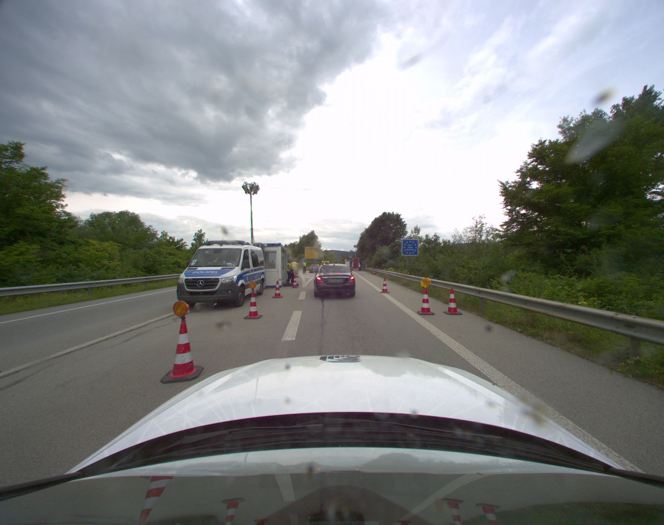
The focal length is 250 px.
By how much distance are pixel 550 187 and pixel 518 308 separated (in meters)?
8.49

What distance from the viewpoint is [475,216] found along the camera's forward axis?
18500 mm

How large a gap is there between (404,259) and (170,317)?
83.0ft

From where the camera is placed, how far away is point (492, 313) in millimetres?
6440

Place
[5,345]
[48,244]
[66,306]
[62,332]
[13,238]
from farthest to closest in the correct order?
[48,244], [13,238], [66,306], [62,332], [5,345]

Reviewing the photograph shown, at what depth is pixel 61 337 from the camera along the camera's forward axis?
17.4ft

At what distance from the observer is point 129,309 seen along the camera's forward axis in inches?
333

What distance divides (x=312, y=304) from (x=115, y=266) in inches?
738

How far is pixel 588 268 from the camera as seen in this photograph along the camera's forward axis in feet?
30.6

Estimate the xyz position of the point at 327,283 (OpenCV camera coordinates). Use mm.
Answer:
(-397, 917, 10203)

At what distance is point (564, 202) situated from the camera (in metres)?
11.0

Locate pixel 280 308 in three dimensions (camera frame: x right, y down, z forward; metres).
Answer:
(-1.89, 1.58, 8.33)

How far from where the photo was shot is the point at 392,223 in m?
52.3

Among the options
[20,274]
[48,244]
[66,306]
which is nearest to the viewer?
[66,306]

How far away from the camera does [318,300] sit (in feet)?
32.8

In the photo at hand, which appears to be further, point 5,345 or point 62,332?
point 62,332

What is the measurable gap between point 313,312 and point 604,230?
1176cm

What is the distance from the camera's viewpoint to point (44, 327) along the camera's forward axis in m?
6.15

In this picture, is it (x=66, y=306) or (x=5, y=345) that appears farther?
(x=66, y=306)

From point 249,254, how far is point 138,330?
15.6 ft

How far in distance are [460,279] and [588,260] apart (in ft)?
18.1

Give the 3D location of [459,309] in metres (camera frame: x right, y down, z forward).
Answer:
(3.84, 1.50, 7.78)

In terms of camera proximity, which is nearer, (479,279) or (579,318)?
(579,318)
